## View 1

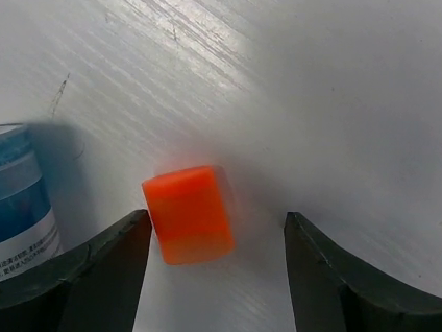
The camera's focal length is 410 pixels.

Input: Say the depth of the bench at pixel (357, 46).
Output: Around 5.2 inches
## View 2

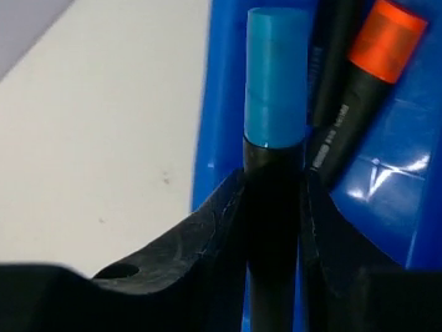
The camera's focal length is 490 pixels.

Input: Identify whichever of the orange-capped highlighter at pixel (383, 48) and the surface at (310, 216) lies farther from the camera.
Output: The orange-capped highlighter at pixel (383, 48)
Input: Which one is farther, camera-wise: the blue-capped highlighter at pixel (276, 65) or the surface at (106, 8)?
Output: The surface at (106, 8)
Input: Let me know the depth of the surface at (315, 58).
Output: Around 9.0 inches
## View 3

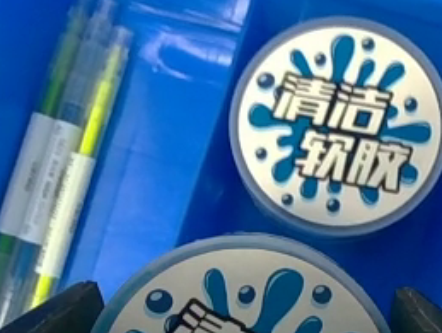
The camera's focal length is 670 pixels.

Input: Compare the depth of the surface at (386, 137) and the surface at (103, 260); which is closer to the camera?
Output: The surface at (386, 137)
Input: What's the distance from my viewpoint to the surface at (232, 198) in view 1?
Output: Around 5.9 inches
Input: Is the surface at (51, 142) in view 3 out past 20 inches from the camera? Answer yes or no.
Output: No
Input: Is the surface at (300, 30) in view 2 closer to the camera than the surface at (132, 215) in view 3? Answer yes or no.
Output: Yes
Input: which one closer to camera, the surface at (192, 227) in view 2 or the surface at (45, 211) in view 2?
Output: The surface at (192, 227) in view 2
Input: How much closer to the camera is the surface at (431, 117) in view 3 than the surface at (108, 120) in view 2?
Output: 6.8 inches
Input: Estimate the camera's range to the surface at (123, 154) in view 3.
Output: Around 10.6 inches
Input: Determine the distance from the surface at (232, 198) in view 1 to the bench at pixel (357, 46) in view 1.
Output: Around 2.7 inches
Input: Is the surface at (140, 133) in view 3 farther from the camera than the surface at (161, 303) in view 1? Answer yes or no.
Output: Yes
